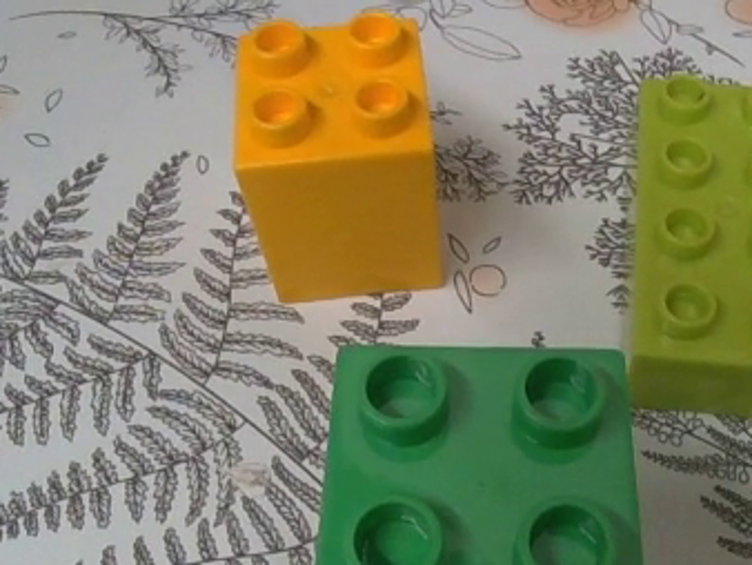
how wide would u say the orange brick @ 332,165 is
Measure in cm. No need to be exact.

It's about 3 cm across.

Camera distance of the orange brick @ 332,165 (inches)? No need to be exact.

Somewhere near 5 in.

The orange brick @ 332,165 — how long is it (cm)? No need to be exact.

Maybe 5 cm.

